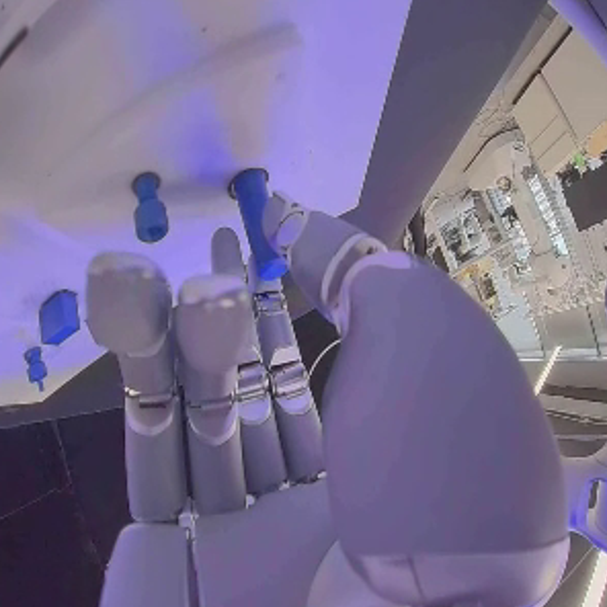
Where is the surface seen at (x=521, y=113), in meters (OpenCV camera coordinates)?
(1.597, -1.182, 1.476)

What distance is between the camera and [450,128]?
0.195 m

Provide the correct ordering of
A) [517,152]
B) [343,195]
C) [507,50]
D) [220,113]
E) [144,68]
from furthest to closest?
[517,152], [343,195], [507,50], [220,113], [144,68]

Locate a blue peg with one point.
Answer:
(257, 222)

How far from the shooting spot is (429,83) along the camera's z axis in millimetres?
137

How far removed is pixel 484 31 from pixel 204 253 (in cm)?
20.8

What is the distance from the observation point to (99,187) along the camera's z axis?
91mm

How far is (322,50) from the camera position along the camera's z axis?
0.093 m

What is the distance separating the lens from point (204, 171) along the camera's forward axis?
0.118 meters

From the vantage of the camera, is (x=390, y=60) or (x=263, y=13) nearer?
(x=263, y=13)

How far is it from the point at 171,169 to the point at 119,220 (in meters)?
0.033

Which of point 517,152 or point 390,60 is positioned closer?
point 390,60

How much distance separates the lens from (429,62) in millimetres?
121

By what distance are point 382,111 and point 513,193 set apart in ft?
9.035

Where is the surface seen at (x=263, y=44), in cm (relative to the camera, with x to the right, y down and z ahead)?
(-1.6, -7.1, 8.0)

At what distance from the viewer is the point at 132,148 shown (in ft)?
0.284

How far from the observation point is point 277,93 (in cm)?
10.3

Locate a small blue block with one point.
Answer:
[56, 312]

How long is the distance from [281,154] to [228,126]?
4.0cm
